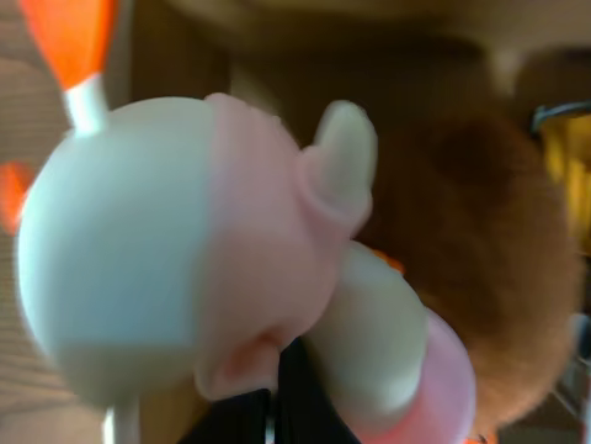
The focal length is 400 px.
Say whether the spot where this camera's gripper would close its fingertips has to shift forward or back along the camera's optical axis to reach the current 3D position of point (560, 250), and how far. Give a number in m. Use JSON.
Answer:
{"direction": "forward", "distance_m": 0.029}

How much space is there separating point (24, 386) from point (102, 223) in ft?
0.695

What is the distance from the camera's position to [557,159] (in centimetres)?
13.5

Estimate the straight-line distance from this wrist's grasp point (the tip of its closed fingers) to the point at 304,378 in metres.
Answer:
0.027

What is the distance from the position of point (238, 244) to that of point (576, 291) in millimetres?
104

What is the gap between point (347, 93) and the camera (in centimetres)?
17.4

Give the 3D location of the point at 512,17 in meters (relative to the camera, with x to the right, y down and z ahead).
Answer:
(0.085, -0.080, 0.162)

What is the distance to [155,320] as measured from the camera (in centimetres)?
8.1

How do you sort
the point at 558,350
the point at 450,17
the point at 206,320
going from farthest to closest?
1. the point at 450,17
2. the point at 558,350
3. the point at 206,320

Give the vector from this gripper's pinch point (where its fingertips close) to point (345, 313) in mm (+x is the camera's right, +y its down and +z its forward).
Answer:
(19, -13, 0)

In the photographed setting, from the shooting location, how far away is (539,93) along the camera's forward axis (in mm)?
167

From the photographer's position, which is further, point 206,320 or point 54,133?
point 54,133

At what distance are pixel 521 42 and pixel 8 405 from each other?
1.068 ft

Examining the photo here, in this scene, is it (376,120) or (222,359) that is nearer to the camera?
(222,359)

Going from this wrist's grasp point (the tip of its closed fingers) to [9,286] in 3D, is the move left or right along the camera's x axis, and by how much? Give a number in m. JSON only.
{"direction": "left", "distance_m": 0.153}

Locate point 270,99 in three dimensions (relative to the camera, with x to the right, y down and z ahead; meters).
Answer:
(-0.012, -0.055, 0.178)

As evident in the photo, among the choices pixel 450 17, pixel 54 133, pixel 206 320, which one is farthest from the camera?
pixel 54 133

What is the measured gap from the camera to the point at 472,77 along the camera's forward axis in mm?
169

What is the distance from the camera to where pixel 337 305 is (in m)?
0.096

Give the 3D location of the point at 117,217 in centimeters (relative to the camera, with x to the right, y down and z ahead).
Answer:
(-3.6, -0.1, 7.9)

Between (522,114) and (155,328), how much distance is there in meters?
0.165

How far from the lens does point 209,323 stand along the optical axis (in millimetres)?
83

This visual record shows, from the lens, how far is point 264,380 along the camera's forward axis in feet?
0.231

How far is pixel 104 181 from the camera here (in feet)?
0.262
